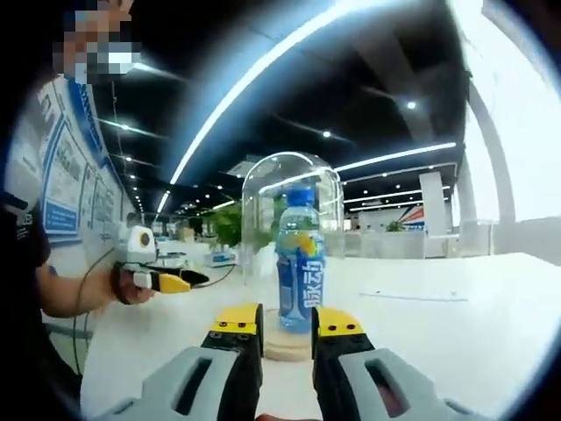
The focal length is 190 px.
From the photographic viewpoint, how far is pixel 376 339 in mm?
201

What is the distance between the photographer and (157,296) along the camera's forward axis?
0.34 m

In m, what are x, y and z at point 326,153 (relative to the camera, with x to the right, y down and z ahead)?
(0.822, -1.336, 3.758)

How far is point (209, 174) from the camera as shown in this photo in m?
4.66

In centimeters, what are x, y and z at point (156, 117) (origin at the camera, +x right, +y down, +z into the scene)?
(-229.8, -170.3, 229.3)

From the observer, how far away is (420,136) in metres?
2.73

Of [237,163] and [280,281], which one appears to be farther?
[237,163]

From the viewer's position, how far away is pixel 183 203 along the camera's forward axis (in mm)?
4907

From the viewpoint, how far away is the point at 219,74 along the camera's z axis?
177.7 centimetres

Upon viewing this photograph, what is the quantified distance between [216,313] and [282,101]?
2.86 metres

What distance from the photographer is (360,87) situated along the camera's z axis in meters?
2.01

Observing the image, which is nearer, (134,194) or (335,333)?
(335,333)

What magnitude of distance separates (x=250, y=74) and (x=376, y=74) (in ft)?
5.34

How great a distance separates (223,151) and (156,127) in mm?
1606

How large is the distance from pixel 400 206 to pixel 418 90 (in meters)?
3.42

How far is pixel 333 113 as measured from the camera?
262.7cm

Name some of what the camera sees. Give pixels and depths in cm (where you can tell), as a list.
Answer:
- Mizone bottle (298, 260): 23.5 cm
- white table (456, 299)
- clear glass dome cover (292, 206)
